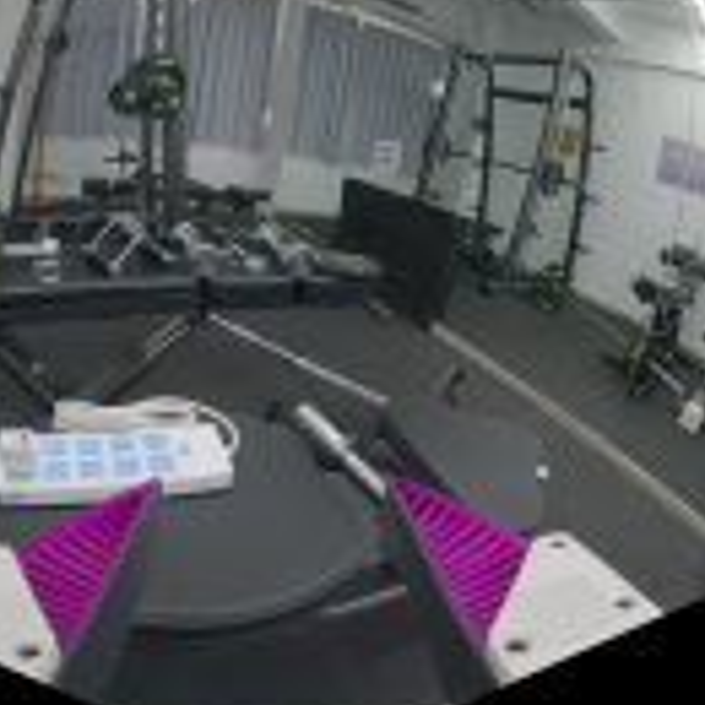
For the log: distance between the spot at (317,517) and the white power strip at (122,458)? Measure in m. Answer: Close to 0.25 m.
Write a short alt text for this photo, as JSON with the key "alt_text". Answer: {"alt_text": "Gripper with two magenta ribbed fingers in a gym, facing a white power strip on a dark padded surface, with weight equipment behind"}
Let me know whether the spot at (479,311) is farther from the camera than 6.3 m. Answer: no
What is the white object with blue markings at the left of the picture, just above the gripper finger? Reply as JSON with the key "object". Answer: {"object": "power strip"}
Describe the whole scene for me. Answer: This is an indoor gym with a dark floor, pale walls and grey vertical blinds over the windows. Exercise frames and weights stand in the background, and a white power strip rests on a dark padded surface up front. Two gripper fingers with magenta ribbed sides reach in from the bottom of the view.
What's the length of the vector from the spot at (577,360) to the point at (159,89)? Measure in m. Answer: I get 2.87 m.
